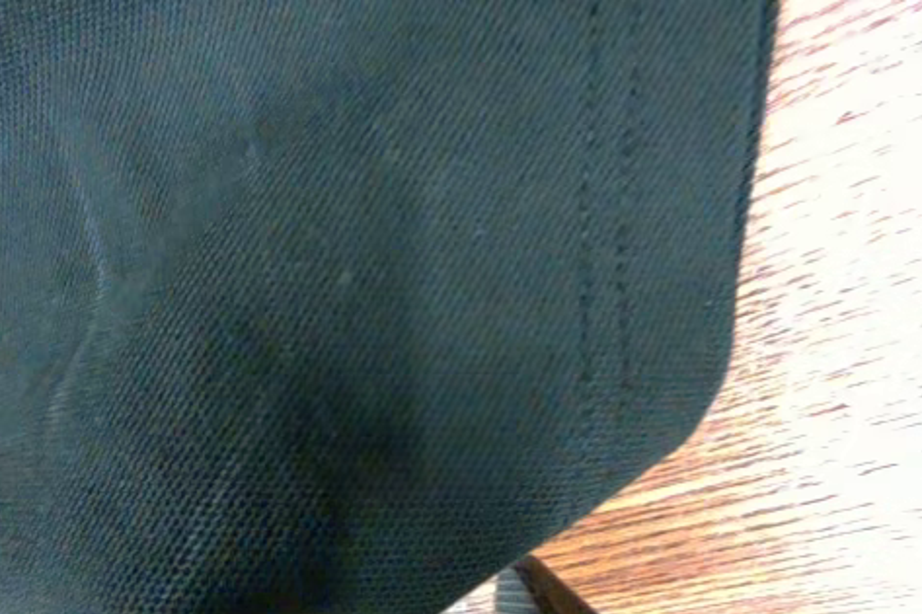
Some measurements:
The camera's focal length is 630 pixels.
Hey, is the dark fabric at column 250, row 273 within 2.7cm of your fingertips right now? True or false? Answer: False
